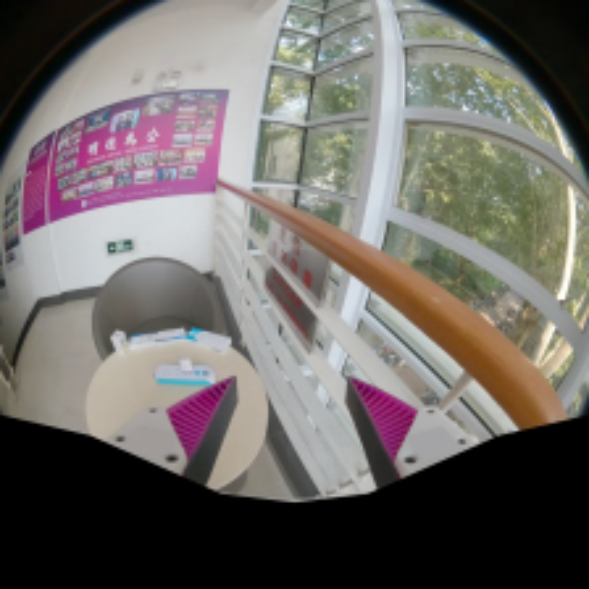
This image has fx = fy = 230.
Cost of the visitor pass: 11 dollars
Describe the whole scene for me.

A round pale table with a few white and blue items on it stands beside a rounded grey chair in a bright indoor corner. A large magenta display with photos and Chinese characters hangs on the white wall, with a green sign below it. On the right, a brown handrail on white bars runs alongside tall windows that look out on trees.

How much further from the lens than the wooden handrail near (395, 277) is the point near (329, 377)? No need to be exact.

approximately 27 centimetres

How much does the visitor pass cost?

The visitor pass costs 11 dollars.

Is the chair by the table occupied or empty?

The chair is empty.

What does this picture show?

It shows a wide-angle view of a bright indoor corner with a small table, a grey chair, a handrail and tall windows, with two gripper fingers in the foreground.

